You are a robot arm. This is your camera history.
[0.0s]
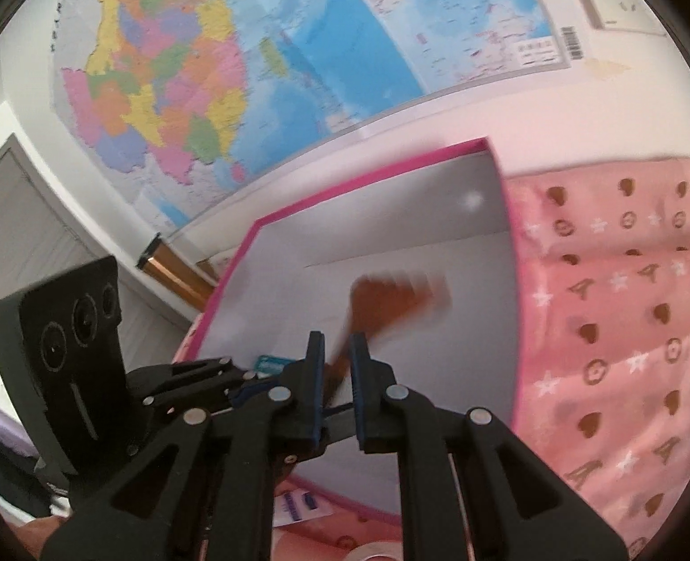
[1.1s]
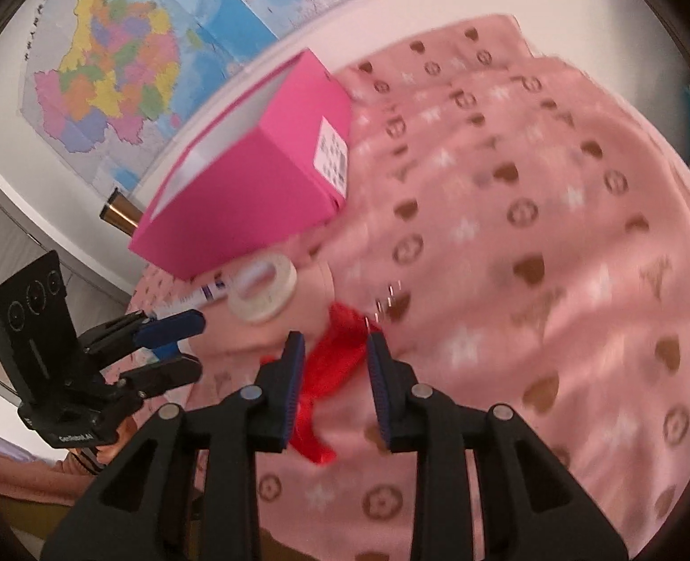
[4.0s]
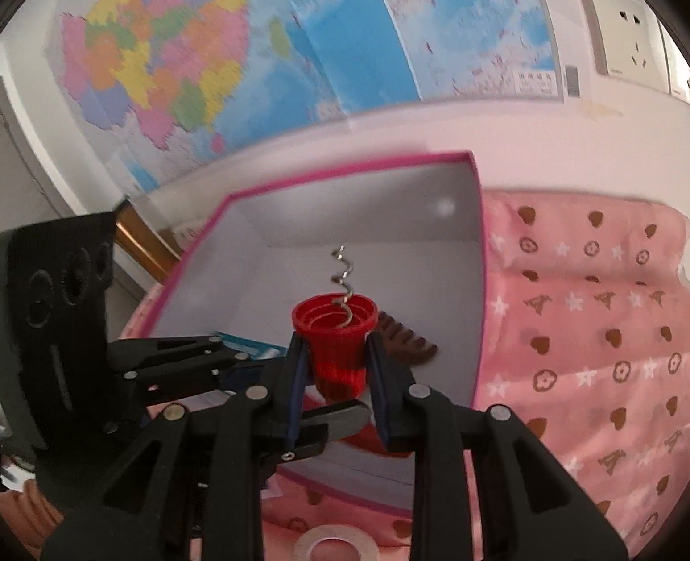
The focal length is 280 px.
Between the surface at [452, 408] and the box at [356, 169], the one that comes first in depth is the surface at [452, 408].
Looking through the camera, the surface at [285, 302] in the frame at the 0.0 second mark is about 0.368 m away.
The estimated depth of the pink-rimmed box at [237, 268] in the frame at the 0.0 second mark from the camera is 0.315 m.
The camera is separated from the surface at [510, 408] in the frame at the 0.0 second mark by 0.152 m.
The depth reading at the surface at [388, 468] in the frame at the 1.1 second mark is 0.109 m.
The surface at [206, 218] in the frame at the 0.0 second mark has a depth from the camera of 0.489 m.
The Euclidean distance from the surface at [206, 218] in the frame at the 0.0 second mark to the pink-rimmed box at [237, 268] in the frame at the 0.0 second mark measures 0.253 m.
